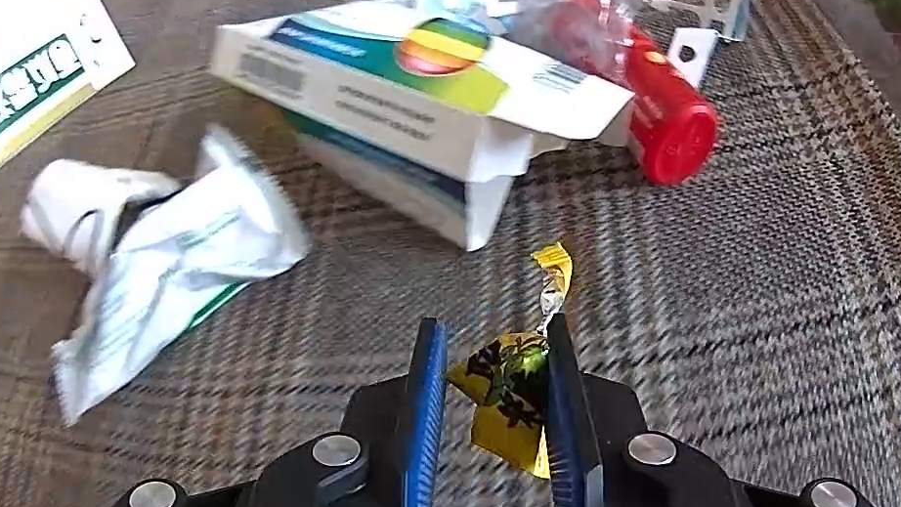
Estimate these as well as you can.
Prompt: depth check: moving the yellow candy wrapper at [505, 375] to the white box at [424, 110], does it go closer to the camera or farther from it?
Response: farther

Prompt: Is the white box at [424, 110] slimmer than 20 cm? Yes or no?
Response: yes

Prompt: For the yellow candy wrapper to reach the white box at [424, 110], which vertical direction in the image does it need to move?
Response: up

